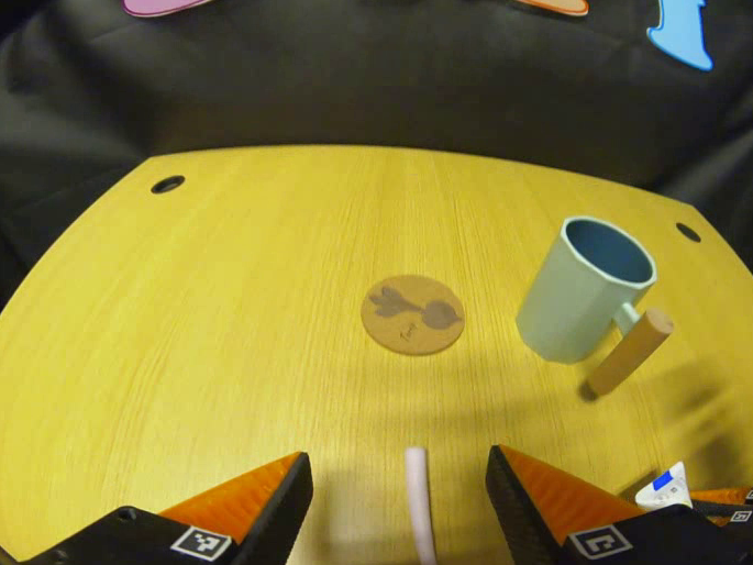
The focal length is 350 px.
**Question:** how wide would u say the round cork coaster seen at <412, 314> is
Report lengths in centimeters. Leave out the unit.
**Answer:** 8.0

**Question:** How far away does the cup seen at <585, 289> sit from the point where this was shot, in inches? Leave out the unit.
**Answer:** 8.0

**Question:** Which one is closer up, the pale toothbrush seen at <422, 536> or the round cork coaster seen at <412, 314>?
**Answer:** pale toothbrush

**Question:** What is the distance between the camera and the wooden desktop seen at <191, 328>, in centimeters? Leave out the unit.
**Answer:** 24.4

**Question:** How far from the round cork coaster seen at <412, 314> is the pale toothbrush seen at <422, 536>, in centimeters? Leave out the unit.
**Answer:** 18.0

